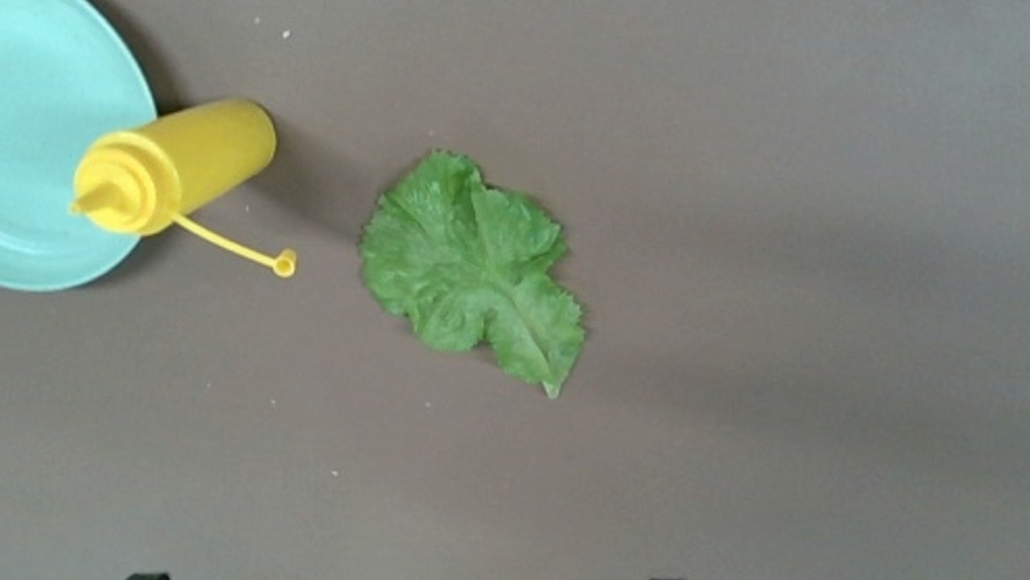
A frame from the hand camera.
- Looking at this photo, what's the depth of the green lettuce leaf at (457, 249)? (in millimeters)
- It's 486 millimeters away.
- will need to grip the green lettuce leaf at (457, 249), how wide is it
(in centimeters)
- About 11 centimeters.
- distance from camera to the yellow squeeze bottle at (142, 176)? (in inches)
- That's 14 inches.
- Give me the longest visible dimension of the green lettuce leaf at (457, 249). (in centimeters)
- About 15 centimeters.
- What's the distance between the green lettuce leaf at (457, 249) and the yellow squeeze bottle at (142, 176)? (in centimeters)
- Approximately 19 centimeters.
